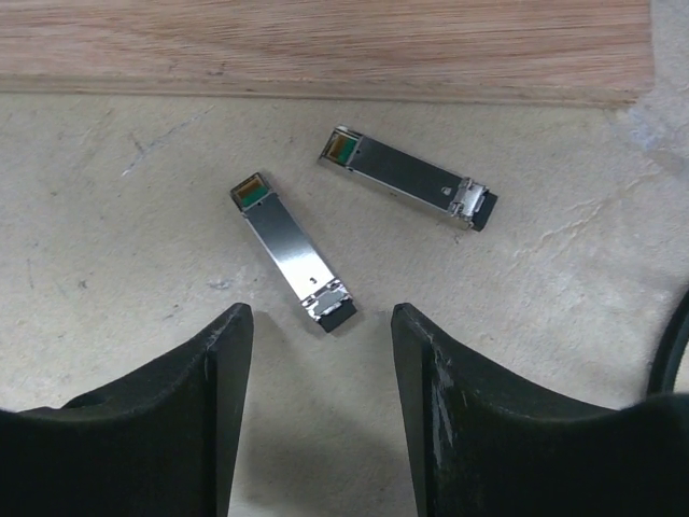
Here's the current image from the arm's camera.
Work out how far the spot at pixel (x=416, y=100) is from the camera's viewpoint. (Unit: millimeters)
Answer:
164mm
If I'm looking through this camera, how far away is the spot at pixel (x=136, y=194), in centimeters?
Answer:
16.3cm
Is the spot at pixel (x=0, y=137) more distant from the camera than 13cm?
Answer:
Yes
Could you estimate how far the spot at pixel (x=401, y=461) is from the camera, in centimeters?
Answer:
14.6cm
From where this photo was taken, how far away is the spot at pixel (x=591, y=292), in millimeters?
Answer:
153mm
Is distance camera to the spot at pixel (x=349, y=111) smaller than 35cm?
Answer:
Yes
